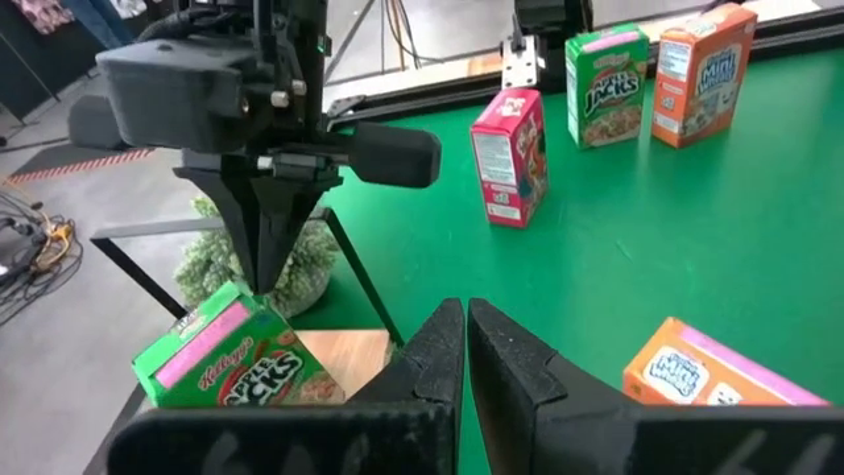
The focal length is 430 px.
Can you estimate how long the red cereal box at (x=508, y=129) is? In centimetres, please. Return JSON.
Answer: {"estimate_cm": 13.4}
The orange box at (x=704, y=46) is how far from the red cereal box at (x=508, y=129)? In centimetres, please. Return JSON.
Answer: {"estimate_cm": 21.1}
